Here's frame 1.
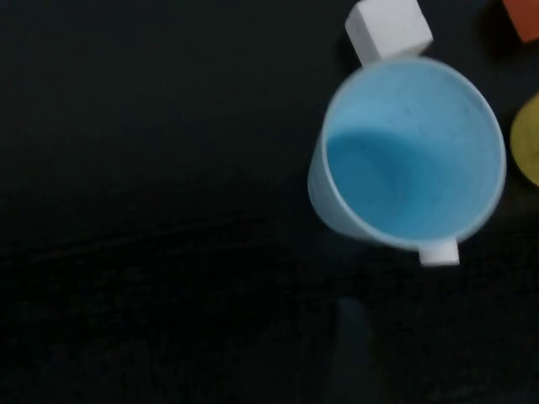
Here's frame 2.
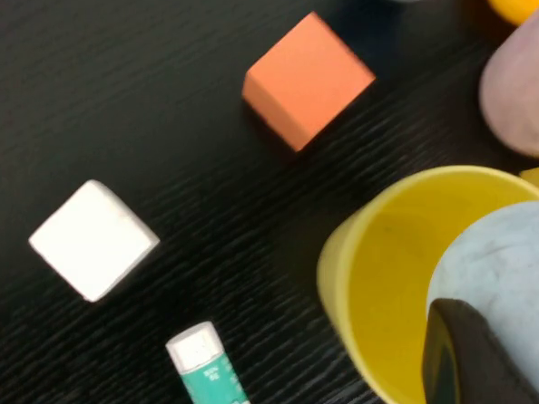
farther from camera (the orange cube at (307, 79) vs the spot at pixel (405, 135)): The spot at pixel (405, 135).
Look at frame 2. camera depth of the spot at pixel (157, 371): 26 cm.
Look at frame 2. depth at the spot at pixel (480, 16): 30 cm.
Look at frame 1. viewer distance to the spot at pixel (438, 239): 23 cm.
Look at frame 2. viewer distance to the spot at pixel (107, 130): 27 cm.
